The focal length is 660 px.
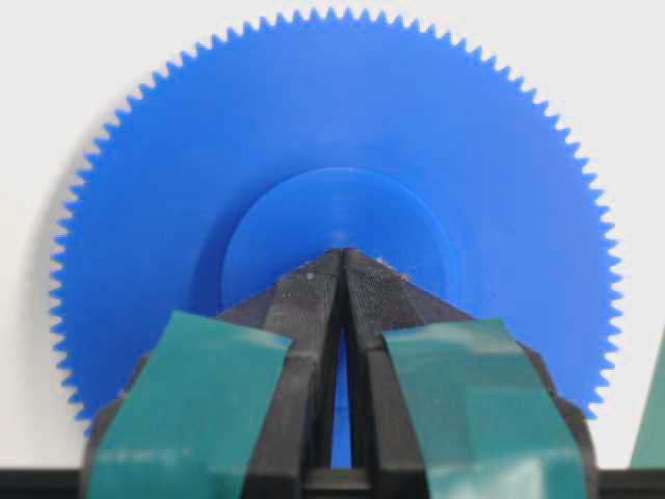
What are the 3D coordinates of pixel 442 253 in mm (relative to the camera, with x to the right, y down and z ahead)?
(29, 2, 160)

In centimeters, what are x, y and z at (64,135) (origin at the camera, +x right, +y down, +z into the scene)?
(-6.2, -2.6, 15.9)

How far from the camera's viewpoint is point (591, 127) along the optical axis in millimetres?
162

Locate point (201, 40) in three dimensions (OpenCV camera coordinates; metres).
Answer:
(-0.029, -0.049, 0.159)

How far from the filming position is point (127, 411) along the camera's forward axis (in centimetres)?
7.0

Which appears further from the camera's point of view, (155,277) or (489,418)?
(155,277)

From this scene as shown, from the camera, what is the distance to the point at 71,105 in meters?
0.16

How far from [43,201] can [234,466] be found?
0.12 metres

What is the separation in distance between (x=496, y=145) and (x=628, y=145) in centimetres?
3.3

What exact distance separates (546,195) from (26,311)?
130 mm

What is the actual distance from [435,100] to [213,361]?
104 mm

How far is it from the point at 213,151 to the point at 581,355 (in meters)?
0.10

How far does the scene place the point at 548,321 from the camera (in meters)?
0.16

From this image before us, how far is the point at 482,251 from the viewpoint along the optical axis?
0.16 m

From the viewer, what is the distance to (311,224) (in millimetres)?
159

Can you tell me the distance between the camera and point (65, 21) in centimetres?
15.8

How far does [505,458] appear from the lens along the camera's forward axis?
6.3 cm

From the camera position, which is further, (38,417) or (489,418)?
(38,417)

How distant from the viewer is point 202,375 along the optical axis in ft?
0.25

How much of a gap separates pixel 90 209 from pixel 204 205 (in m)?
0.03
